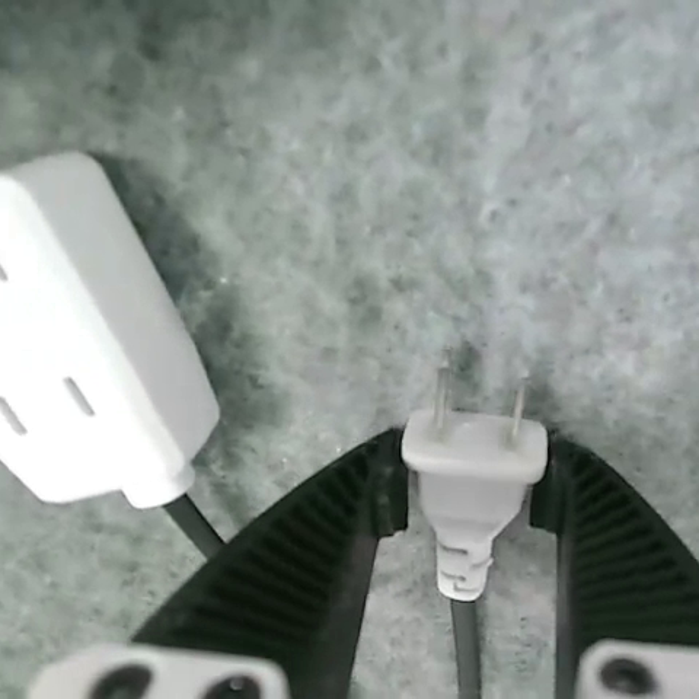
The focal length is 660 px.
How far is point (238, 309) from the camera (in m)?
0.114
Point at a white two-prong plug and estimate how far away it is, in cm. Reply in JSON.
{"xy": [474, 452], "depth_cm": 11.4}
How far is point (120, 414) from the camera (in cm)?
10.3
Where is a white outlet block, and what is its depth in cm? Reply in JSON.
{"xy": [73, 350], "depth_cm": 9.8}
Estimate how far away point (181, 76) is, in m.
0.097
